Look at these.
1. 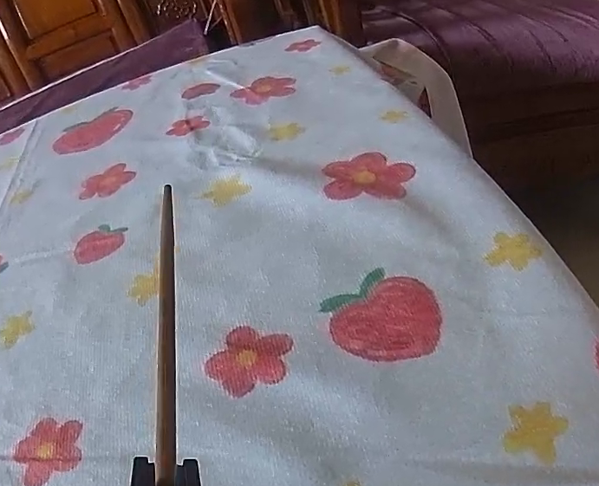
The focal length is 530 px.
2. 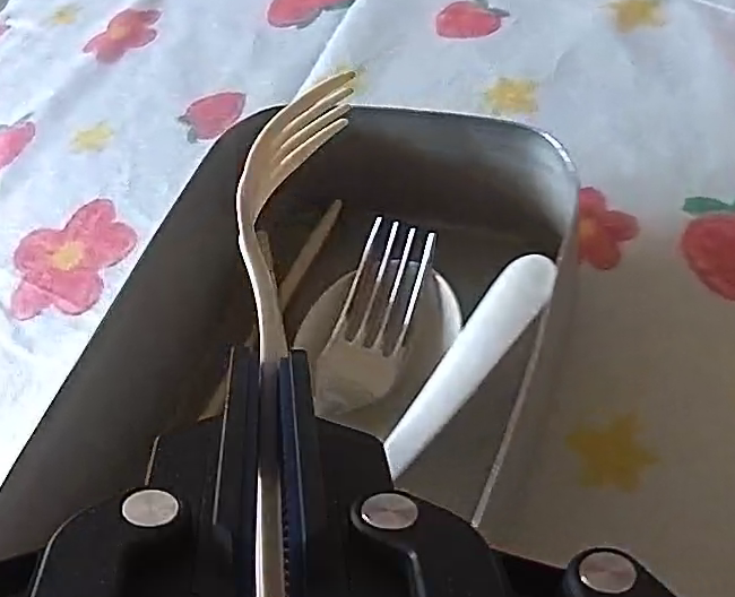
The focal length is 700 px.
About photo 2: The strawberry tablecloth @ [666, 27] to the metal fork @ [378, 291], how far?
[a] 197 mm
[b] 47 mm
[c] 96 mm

[a]

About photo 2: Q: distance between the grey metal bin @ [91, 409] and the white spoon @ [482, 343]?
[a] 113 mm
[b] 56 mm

[a]

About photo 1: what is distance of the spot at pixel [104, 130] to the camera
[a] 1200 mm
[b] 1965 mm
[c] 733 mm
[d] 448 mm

[d]

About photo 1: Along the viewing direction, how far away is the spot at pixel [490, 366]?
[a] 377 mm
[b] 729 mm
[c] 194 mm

[c]

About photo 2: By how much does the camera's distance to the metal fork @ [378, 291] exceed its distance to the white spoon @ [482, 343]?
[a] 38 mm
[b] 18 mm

[a]

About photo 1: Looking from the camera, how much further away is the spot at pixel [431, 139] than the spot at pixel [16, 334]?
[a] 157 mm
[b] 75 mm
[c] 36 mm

[b]

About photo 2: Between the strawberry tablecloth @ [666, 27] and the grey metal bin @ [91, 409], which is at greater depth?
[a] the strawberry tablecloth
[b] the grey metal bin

[a]

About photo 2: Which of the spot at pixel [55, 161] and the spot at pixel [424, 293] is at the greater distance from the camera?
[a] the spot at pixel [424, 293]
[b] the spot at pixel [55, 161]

[b]

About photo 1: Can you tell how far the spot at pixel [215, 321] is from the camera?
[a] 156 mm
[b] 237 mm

[b]

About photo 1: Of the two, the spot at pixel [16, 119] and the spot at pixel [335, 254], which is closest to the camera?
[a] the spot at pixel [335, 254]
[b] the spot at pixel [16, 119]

[a]

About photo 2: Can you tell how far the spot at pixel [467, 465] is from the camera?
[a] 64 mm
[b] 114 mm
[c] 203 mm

[c]

